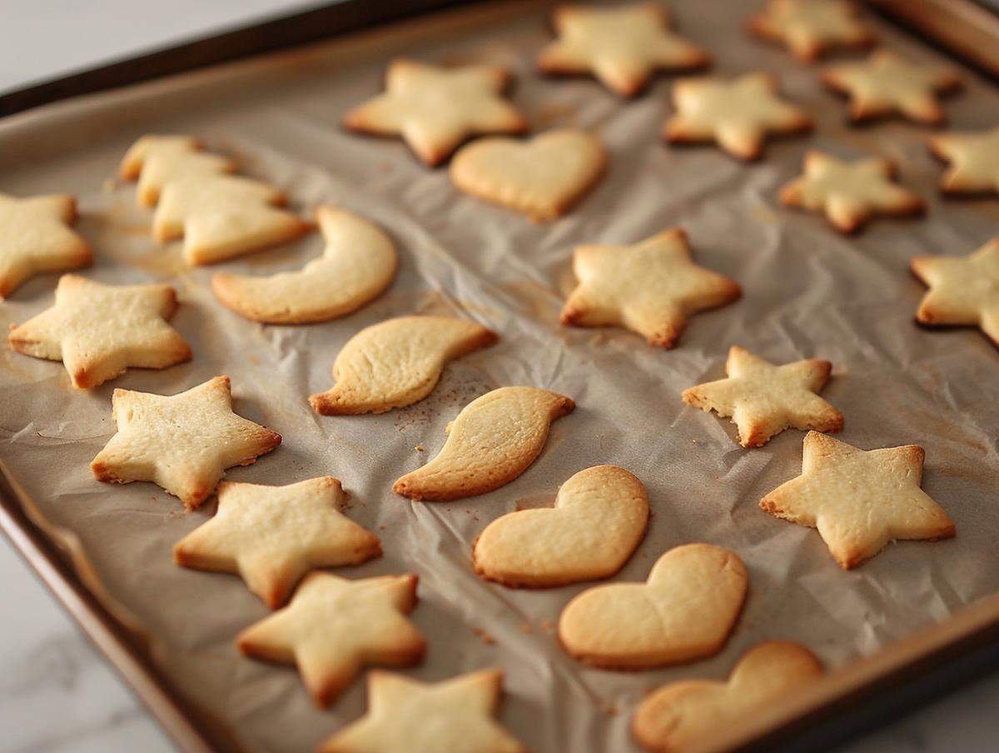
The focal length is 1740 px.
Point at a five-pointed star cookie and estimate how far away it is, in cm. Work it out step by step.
Position in the image: (278, 536)
Opposite edges: (174, 548), (375, 536)
Size in the image = √((375 - 174)² + (548 - 536)²) = 201 px
Real size ≈ 7.0 cm
Depth = focal length × real size / size in the image = 1740 × 7.0 / 201 = 60.6 cm
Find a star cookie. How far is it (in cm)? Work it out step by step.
Position in the image: (428, 717)
Opposite edges: (320, 747), (495, 709)
Size in the image = √((495 - 320)² + (747 - 709)²) = 179 px
Real size ≈ 5.7 cm
Depth = focal length × real size / size in the image = 1740 × 5.7 / 179 = 55.4 cm
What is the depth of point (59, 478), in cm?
63.6
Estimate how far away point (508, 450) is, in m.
0.65
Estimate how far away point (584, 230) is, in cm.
76.9
